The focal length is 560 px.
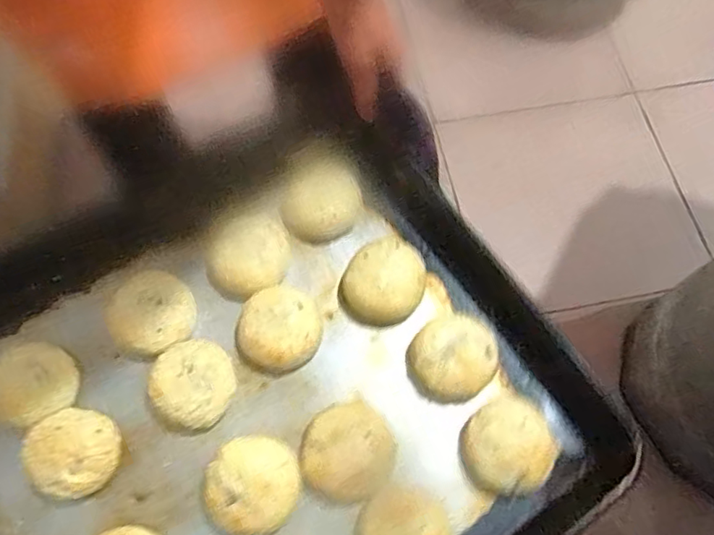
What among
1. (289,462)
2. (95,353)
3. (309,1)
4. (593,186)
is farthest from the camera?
(593,186)

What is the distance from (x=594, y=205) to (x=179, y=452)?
963 millimetres

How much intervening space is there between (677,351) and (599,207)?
0.452m

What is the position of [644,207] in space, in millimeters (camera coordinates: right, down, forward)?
(537, -113, 1053)

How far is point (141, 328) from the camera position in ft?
1.427

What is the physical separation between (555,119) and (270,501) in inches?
41.91

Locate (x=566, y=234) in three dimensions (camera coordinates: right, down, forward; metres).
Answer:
(0.427, -0.067, 1.149)

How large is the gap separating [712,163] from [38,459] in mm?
1076

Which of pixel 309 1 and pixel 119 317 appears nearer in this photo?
pixel 119 317

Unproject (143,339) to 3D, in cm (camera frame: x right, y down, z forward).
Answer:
(-16.4, 5.5, 43.4)

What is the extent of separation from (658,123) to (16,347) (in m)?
1.109

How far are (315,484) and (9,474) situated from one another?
0.234 meters

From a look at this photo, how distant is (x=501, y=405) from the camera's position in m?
0.421

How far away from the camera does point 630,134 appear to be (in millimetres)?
1107

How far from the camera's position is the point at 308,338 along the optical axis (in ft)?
1.446

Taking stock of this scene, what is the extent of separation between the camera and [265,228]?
0.475 metres

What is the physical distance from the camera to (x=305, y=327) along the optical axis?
0.444 meters

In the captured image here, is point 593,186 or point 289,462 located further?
point 593,186

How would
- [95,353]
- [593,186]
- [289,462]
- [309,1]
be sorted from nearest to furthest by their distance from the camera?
1. [289,462]
2. [95,353]
3. [309,1]
4. [593,186]

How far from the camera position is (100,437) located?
0.416 metres

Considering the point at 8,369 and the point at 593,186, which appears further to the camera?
the point at 593,186

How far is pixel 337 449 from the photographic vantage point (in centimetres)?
40.6

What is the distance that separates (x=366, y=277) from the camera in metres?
0.455
